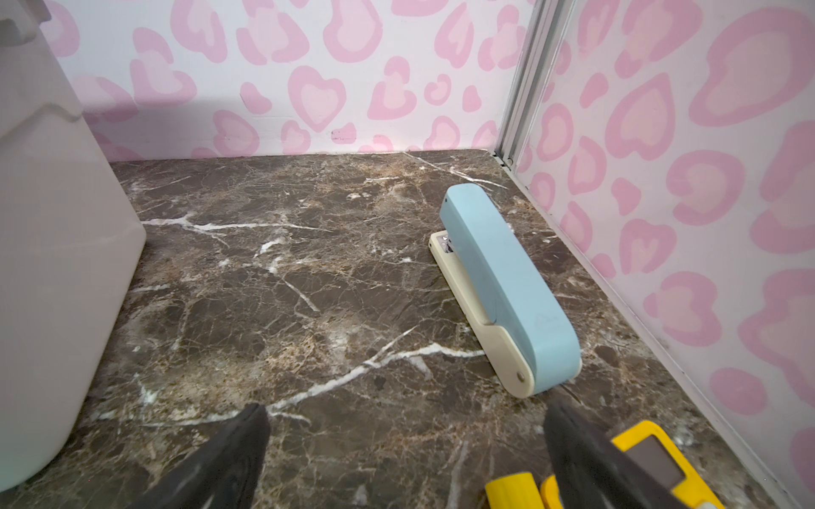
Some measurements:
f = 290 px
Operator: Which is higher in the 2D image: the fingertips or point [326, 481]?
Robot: In the 2D image, the fingertips appear higher than point [326, 481].
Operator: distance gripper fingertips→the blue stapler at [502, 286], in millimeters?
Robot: 111 mm.
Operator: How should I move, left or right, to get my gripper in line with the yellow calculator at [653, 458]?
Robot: Right, as far as I can tell.
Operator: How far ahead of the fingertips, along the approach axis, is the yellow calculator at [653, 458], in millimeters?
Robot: 29 mm forward.
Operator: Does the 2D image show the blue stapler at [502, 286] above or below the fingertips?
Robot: In the 2D image, the blue stapler at [502, 286] is above the fingertips.
